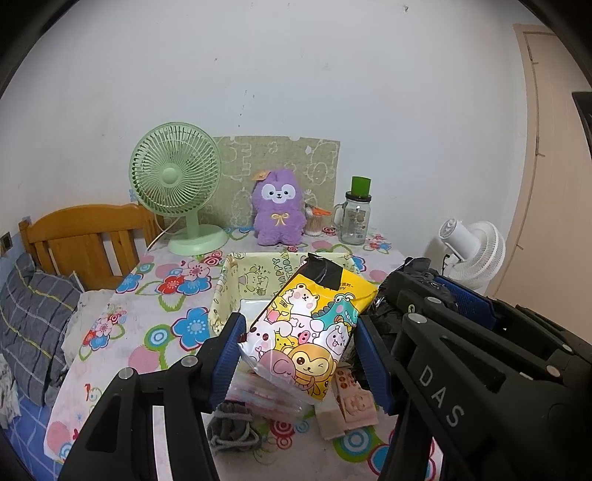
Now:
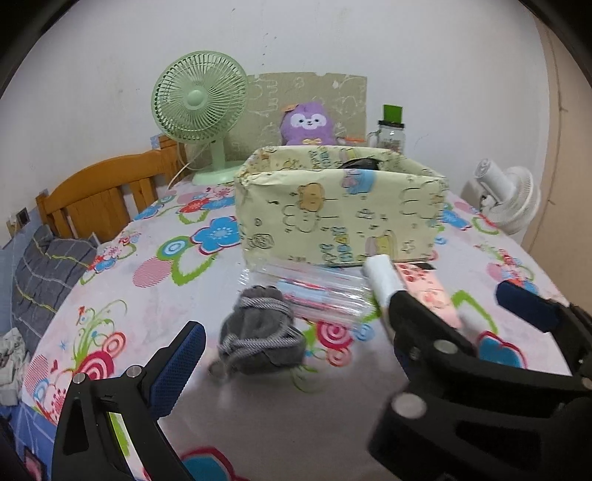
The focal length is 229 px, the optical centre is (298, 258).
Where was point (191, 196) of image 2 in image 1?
[168, 270]
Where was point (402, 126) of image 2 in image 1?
[369, 199]
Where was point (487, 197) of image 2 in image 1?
[450, 256]
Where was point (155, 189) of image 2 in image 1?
[133, 242]
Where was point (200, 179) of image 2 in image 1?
[175, 246]
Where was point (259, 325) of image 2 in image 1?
[232, 430]
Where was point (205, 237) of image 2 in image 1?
[183, 330]
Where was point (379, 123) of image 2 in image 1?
[347, 196]
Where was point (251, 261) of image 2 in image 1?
hidden
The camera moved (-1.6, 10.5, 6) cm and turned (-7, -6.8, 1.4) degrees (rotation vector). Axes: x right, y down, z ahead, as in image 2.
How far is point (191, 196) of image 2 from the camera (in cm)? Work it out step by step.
Same point in image 1: (168, 270)
Lens distortion: too large to triangulate
Depth by eye ≈ 43.3 cm
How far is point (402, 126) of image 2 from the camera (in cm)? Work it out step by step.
Same point in image 1: (369, 199)
Lens distortion: too large to triangulate
Depth by eye ≈ 46.1 cm
